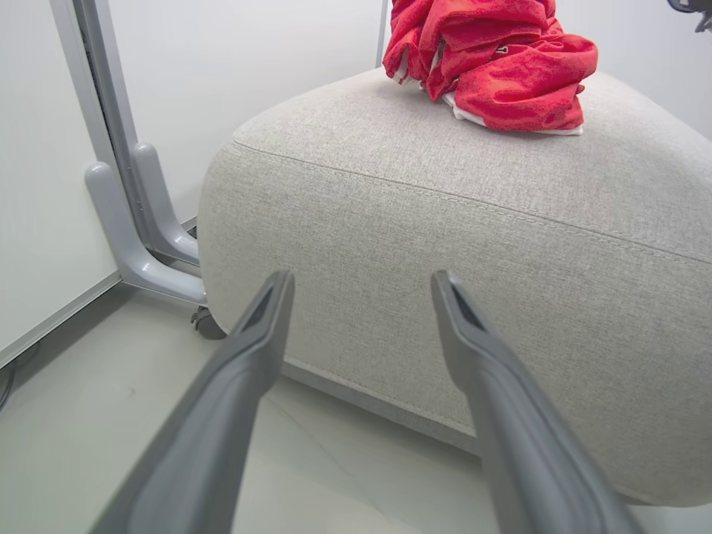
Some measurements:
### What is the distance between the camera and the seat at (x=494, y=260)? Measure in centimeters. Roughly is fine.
25 cm.

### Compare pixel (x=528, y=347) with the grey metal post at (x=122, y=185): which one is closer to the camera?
Pixel (x=528, y=347).

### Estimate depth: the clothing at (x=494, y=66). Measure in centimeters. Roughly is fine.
28 cm.

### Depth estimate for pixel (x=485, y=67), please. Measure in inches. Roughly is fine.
11 in.

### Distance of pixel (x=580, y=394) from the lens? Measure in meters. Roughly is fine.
0.26 m.

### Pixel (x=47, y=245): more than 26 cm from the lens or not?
Yep.

